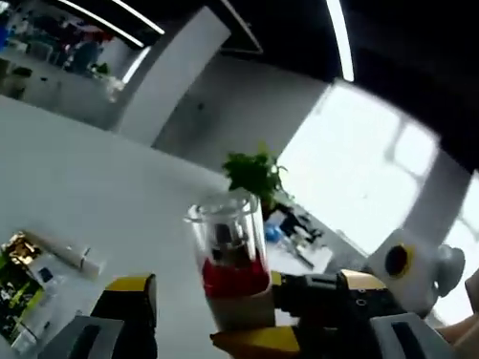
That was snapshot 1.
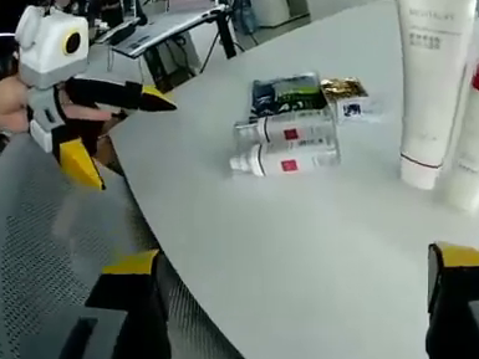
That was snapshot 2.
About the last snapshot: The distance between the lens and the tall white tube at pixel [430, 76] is 0.13 metres.
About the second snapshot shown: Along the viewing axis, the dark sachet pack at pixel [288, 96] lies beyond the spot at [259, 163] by 0.11 metres.
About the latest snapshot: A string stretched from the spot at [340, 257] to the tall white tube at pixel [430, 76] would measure 0.16 metres.
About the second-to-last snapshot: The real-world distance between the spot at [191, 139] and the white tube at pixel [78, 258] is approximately 3.01 metres.
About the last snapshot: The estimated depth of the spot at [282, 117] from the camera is 0.30 metres.
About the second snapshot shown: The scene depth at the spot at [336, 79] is 0.39 metres.
